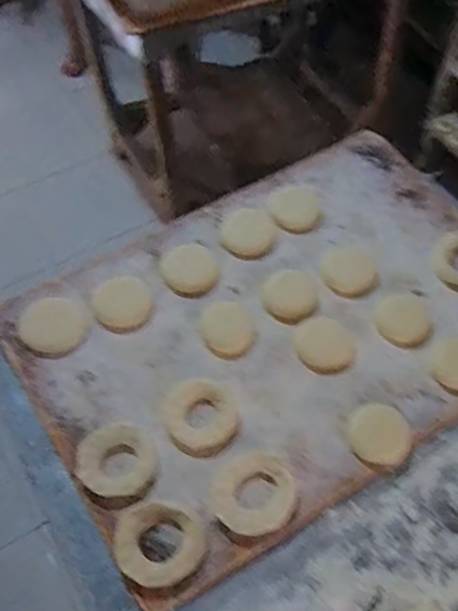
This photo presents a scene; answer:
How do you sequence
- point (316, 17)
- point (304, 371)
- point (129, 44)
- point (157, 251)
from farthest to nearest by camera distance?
point (316, 17) > point (129, 44) > point (157, 251) > point (304, 371)

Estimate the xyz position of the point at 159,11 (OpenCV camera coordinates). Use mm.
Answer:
(-160, -704, 1474)

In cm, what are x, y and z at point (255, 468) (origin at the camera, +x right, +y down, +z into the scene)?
(2.8, 17.3, 55.7)

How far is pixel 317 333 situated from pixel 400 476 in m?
0.195

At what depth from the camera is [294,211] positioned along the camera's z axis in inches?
29.09

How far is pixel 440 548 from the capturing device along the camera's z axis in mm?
504

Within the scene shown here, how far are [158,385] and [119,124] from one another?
1.862m

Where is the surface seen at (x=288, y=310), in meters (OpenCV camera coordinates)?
(0.073, 0.008, 0.662)

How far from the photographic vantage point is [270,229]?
2.391 feet

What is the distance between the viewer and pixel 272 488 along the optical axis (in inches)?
21.35

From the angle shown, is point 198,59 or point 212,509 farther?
point 198,59

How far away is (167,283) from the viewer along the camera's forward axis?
0.692 meters

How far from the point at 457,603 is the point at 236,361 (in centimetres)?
34.7

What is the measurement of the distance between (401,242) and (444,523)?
0.367m

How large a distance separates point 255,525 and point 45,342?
13.13 inches

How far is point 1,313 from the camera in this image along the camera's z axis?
71.0 cm

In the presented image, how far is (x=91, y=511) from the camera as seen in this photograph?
54.6 centimetres

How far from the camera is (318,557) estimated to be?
51.0cm

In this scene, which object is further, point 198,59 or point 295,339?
point 198,59

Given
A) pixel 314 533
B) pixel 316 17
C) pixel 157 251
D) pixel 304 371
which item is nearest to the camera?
pixel 314 533

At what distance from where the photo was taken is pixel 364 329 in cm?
65.3

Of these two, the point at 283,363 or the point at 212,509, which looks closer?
the point at 212,509

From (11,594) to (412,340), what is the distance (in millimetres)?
1315
